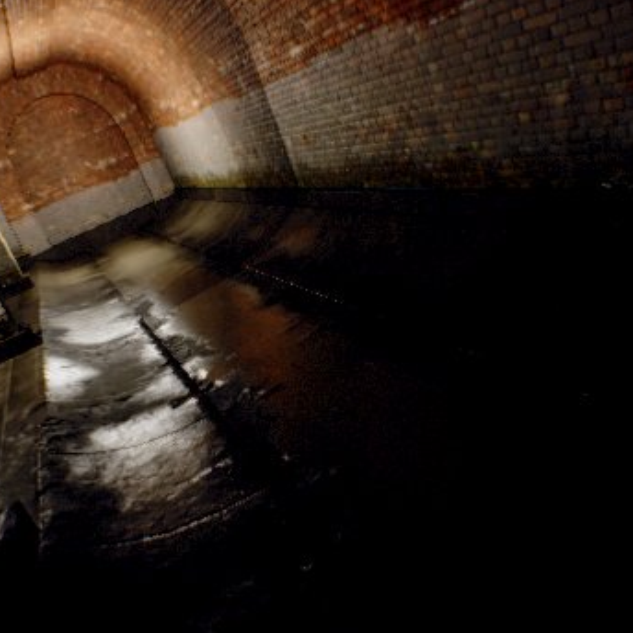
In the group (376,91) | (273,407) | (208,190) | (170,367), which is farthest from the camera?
(208,190)

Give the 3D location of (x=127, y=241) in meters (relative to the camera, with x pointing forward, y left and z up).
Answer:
(15.91, 5.26, 2.03)

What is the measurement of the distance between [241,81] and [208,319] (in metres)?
4.17

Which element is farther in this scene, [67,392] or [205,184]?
[205,184]

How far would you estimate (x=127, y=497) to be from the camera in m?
3.71

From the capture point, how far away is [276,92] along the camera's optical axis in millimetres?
8405

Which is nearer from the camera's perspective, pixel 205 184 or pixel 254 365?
pixel 254 365

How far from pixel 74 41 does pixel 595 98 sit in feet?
39.7

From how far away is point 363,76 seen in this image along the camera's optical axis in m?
6.45

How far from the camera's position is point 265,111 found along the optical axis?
9.04m

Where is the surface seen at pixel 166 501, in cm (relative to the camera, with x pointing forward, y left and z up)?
(366, 97, -119)

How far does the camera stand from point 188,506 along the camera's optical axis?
11.7 ft

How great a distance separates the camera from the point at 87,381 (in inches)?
233

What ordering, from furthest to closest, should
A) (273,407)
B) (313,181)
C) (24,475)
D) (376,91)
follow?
1. (313,181)
2. (376,91)
3. (273,407)
4. (24,475)

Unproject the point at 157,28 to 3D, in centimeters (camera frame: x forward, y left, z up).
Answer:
(1040, 287, 509)

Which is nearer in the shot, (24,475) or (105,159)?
(24,475)

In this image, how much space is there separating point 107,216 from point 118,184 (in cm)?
96

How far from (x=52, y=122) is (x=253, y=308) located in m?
11.9

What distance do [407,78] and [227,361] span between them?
10.8 feet

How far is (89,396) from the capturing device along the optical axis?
5.51 metres

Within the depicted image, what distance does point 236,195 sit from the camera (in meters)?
12.0

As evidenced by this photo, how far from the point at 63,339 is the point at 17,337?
626mm

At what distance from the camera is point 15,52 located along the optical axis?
1173cm
